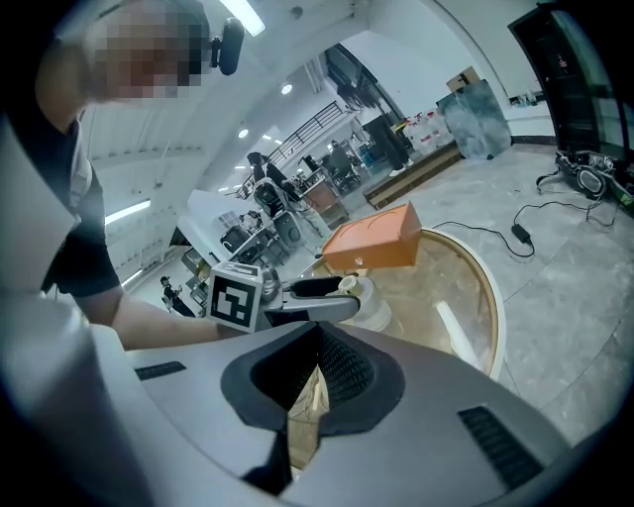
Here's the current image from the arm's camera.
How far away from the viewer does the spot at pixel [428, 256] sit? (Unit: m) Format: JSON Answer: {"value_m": 0.289}
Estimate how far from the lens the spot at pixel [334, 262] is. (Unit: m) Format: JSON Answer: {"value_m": 0.436}
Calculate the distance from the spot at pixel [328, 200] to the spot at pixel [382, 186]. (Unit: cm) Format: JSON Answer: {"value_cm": 86.2}
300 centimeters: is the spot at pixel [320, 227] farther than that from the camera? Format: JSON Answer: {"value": false}
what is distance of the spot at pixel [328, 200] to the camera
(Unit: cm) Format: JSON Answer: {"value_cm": 231.1}
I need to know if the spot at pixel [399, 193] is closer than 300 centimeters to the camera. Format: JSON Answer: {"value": true}
